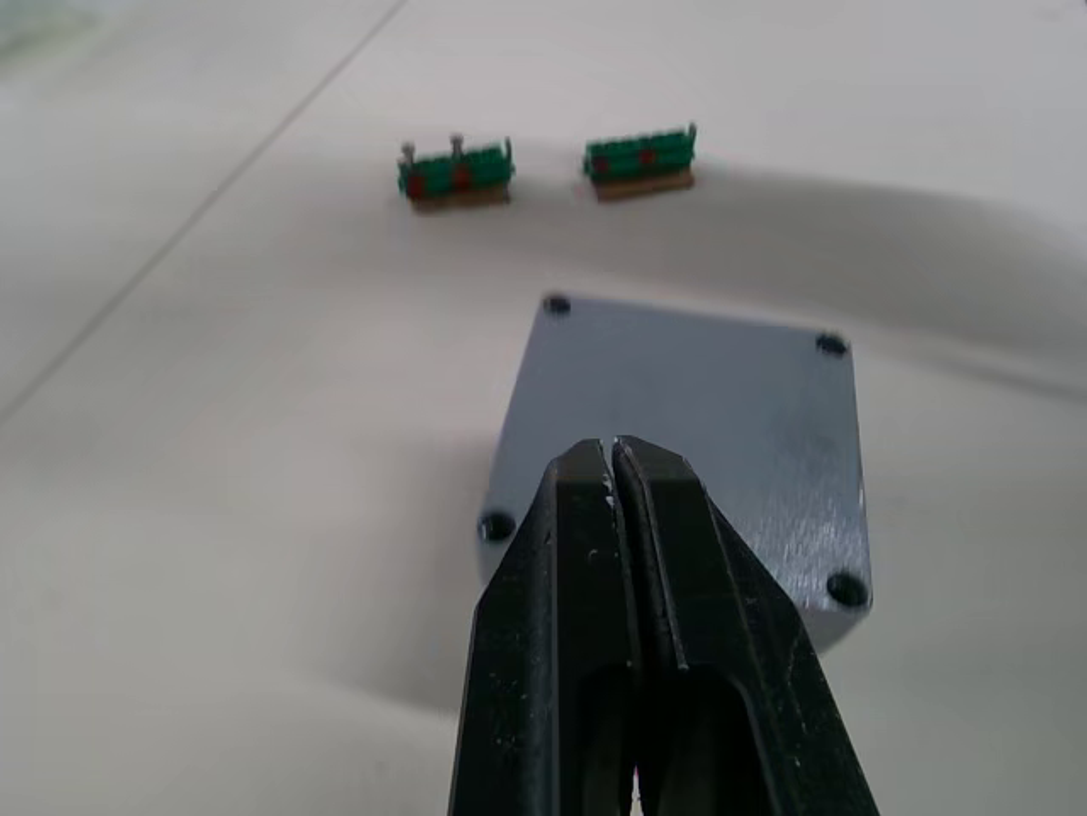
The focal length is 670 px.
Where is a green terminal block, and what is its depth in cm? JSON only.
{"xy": [651, 162], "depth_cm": 28.6}
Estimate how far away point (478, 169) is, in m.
0.283
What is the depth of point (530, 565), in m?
0.068
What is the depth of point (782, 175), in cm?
29.6
